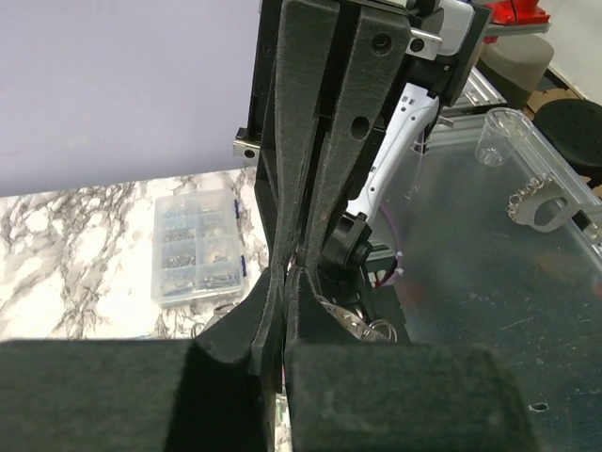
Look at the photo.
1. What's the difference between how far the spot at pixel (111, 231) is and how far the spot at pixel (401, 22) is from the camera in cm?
The spot at pixel (111, 231) is farther from the camera than the spot at pixel (401, 22) by 50.9cm.
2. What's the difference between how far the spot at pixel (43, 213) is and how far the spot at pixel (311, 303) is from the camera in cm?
The spot at pixel (43, 213) is farther from the camera than the spot at pixel (311, 303) by 56.6cm.
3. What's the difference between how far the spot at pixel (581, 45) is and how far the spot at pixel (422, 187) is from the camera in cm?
The spot at pixel (581, 45) is farther from the camera than the spot at pixel (422, 187) by 150.1cm.
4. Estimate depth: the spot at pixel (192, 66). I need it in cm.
From the lens, the spot at pixel (192, 66) is about 59.8cm away.
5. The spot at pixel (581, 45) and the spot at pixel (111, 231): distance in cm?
The 3D distance between the spot at pixel (581, 45) and the spot at pixel (111, 231) comes to 281.4cm.
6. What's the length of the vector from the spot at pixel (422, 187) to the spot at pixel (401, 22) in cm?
The vector from the spot at pixel (422, 187) to the spot at pixel (401, 22) has a length of 62.0cm.
